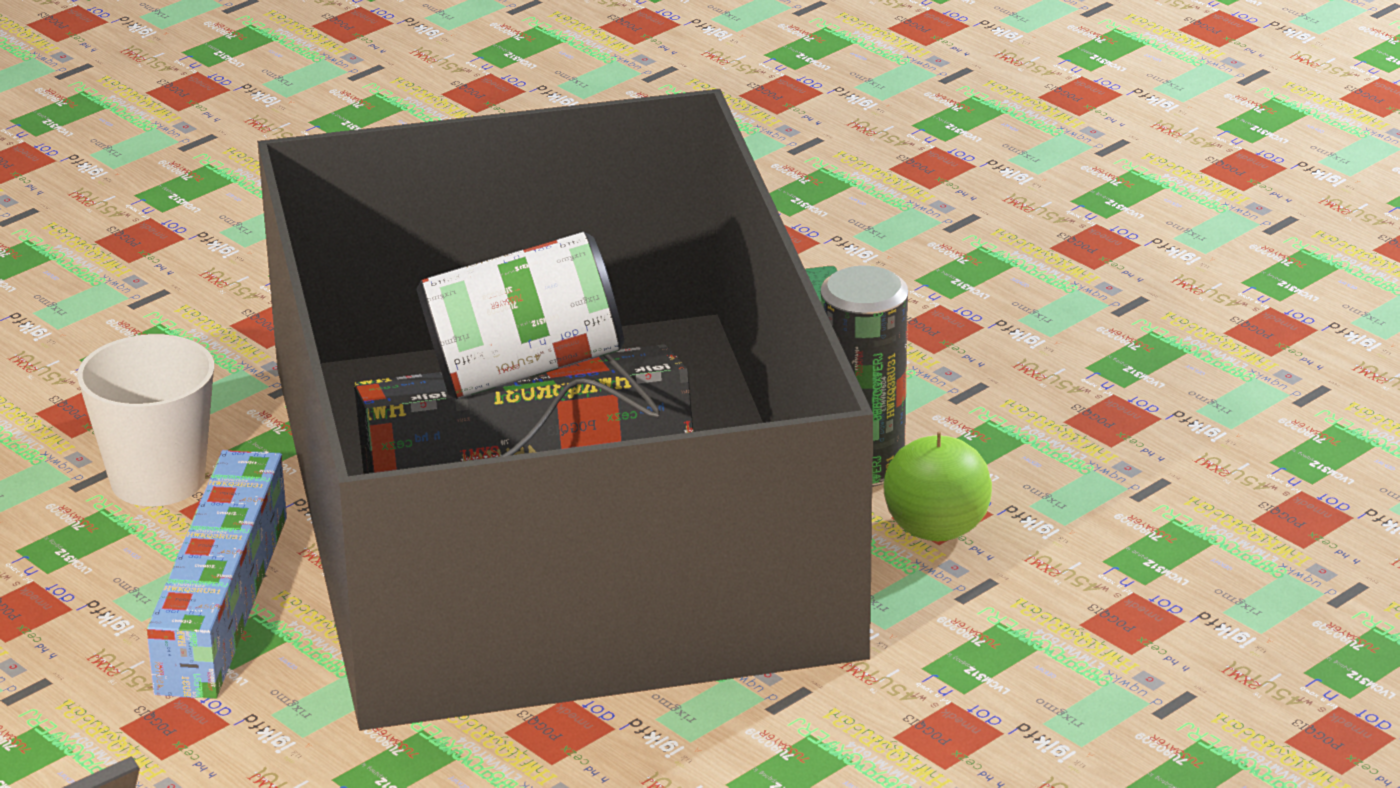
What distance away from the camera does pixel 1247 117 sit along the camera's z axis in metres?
2.762

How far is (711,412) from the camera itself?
2.432 metres

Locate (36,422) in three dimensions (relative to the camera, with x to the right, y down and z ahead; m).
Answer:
(-0.427, 0.018, 2.439)

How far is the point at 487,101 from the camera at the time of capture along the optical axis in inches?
110.24

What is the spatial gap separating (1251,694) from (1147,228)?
536 millimetres

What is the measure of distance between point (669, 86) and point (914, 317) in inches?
14.69

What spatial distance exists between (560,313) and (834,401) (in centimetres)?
17.3

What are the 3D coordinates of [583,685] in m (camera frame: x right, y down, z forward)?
(-0.067, 0.167, 2.176)

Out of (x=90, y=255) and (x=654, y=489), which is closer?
(x=654, y=489)

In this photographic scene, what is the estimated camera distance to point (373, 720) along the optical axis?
84.93 inches

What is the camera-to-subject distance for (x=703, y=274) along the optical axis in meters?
2.515

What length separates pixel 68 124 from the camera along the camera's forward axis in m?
2.779

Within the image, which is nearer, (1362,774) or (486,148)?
(1362,774)

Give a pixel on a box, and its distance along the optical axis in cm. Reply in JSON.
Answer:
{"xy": [217, 575], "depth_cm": 220.7}

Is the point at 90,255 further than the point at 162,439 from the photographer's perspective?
Yes

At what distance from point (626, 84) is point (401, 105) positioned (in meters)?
0.168

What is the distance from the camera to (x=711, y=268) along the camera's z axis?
251.4cm

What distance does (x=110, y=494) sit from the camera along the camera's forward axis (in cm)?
236.7
